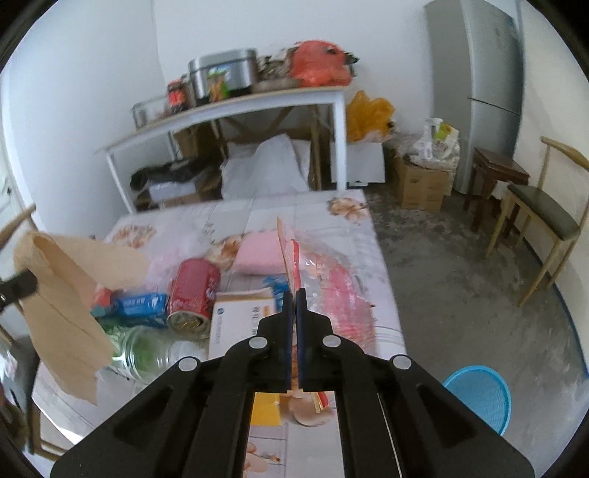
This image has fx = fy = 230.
Give me the range from the camera to the spot at (320, 207).
[A] 279 millimeters
[B] 167 millimeters
[C] 466 millimeters
[D] 100 millimeters
C
Compute the depth of the spot at (124, 166) in camera coordinates.
[A] 1080 millimeters
[B] 656 millimeters
A
How far away does the spot at (342, 251) sit from the point where this was shot?
[A] 354 millimeters
[B] 205 millimeters
A
Would you say the spot at (353, 105) lies more than 3000 millimeters from where the camera is?
[A] No
[B] Yes
A
The spot at (255, 154) is how far from the camera?
[A] 1218 millimeters
[B] 306 millimeters
[C] 611 millimeters
A
What distance is the spot at (349, 386) from the camera at?
[A] 54 millimeters
[B] 82 millimeters
A
Between the spot at (124, 166) and the spot at (349, 386), what's the distance?
[A] 1570 millimeters
[B] 795 millimeters
A
Where along the depth axis is the spot at (104, 231), counting from the camera?
[A] 1256 millimeters
[B] 2990 millimeters
[C] 814 millimeters
[D] 1937 millimeters
A
